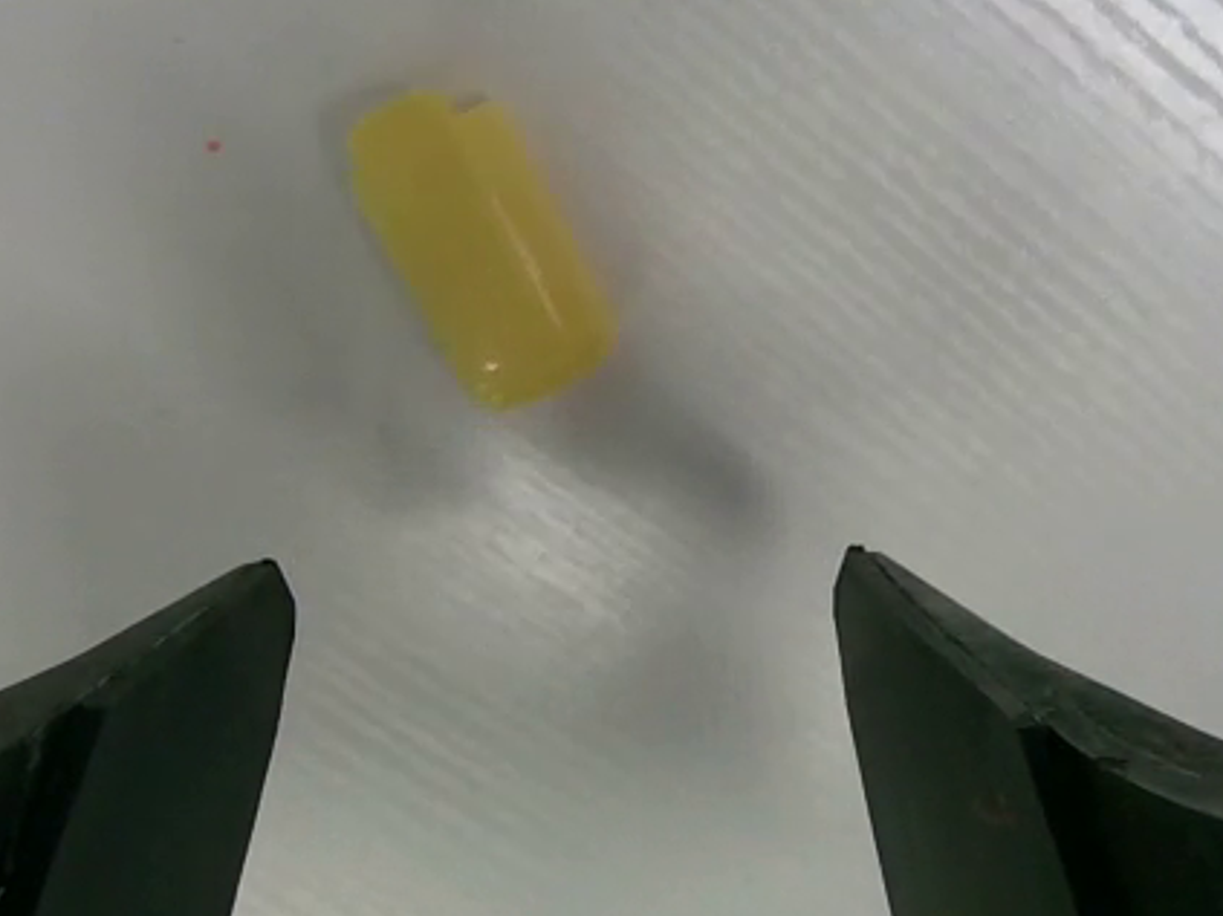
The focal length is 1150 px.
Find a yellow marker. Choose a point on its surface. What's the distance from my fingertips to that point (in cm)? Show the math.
Where the fingertips would meet: at (561, 581), depth ~ 14.9 cm
Yellow marker: at (452, 192), depth ~ 15.3 cm
Forward = object depth - fingertip depth = 15.3 - 14.9 = 0.4 cm
Right of the fingertips ~ -1.5 cm
Down from the fingertips ~ -5.1 cm
Total distance = sqrt(forward**2 + right**2 + down**2) = sqrt(0.4**2 + (-1.5)**2 + (-5.1)**2) = 5.3 cm
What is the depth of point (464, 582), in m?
0.183
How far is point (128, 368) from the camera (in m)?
0.175
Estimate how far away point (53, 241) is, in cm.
16.9
